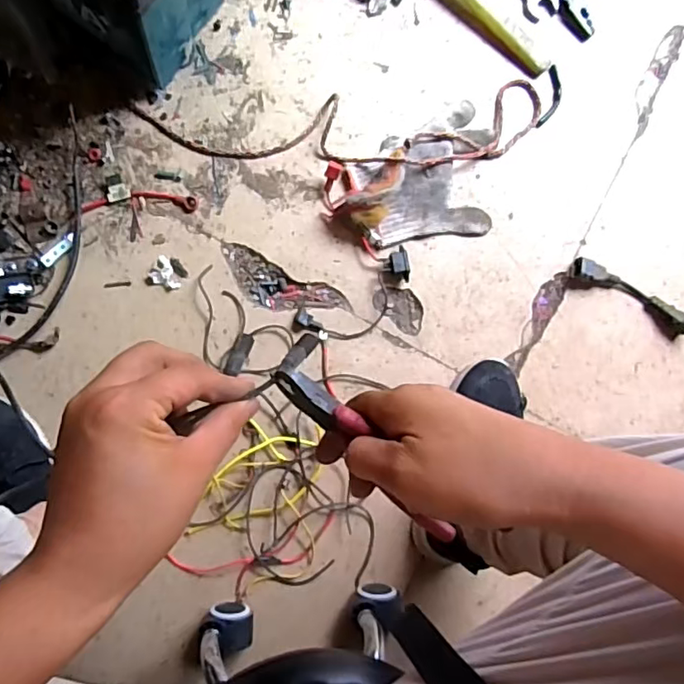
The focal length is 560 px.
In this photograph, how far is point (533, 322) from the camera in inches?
29.53

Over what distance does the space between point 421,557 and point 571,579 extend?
1.094ft

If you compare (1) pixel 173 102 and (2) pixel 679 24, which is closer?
(1) pixel 173 102

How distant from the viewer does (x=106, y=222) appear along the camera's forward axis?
2.169 ft

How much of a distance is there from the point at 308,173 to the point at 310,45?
168 millimetres

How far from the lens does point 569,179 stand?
0.77 m

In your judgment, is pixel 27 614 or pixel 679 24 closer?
pixel 27 614

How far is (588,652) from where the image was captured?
351 millimetres

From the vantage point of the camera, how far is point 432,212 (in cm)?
72.3

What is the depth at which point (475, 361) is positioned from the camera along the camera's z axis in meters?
0.73

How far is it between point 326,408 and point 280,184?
46.8 centimetres

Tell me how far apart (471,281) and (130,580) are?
1.954 ft

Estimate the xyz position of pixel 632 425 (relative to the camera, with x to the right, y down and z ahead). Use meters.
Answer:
(0.370, 0.109, 0.763)

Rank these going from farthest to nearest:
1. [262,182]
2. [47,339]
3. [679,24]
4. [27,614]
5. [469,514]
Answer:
[679,24]
[262,182]
[47,339]
[469,514]
[27,614]

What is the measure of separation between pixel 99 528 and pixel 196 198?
0.53 metres

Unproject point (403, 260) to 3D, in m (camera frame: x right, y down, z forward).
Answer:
(0.072, -0.100, 0.699)

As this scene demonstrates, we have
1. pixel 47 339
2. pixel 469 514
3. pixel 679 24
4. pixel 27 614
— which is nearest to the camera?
pixel 27 614

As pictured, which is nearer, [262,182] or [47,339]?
[47,339]

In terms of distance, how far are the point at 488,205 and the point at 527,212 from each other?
51 mm

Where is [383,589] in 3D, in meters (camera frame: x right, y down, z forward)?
(0.047, 0.293, 0.665)

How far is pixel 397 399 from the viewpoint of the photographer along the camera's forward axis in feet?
0.95

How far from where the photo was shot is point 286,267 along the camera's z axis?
699 millimetres

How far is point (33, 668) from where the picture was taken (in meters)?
0.21
